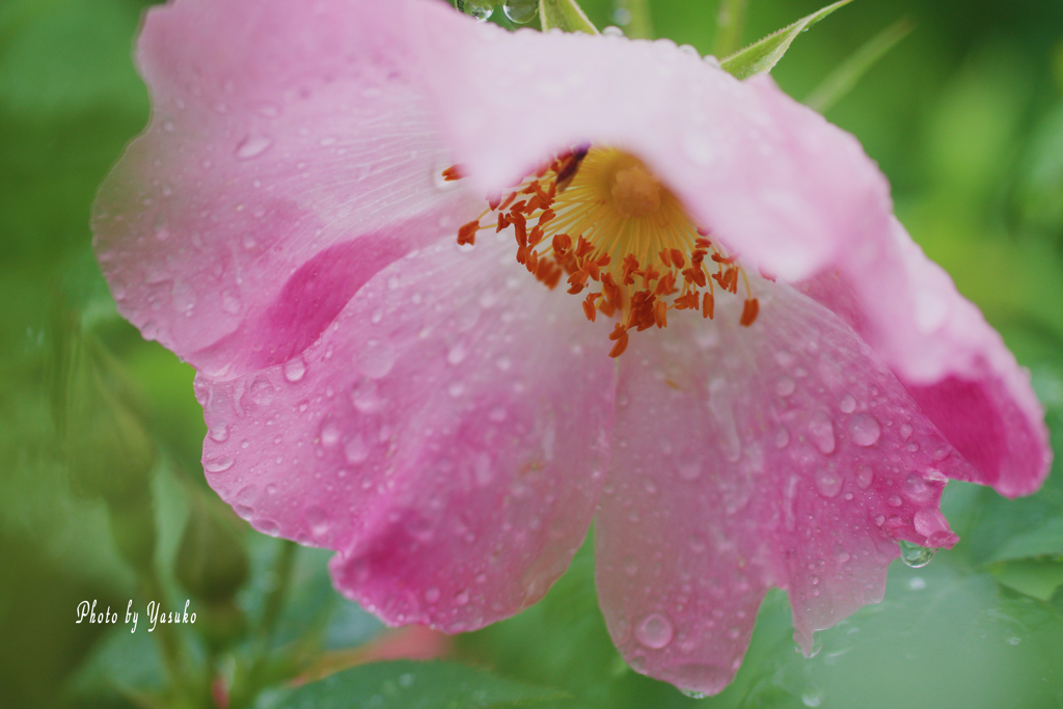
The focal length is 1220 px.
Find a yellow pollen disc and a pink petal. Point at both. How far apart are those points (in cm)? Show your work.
Yellow pollen disc: pixel (614, 240), depth ≈ 7.8 cm
Pink petal: pixel (429, 437), depth ≈ 6.8 cm
Gap in the image plane ≈ 1.6 cm
Depth gap = 7.8 - 6.8 = 1.0 cm
Distance = √(gap in the image plane² + depth gap²) = √(1.6² + 1.0²) = 1.9 cm
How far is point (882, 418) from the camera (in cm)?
6.5
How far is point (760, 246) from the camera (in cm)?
4.8
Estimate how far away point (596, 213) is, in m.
0.08
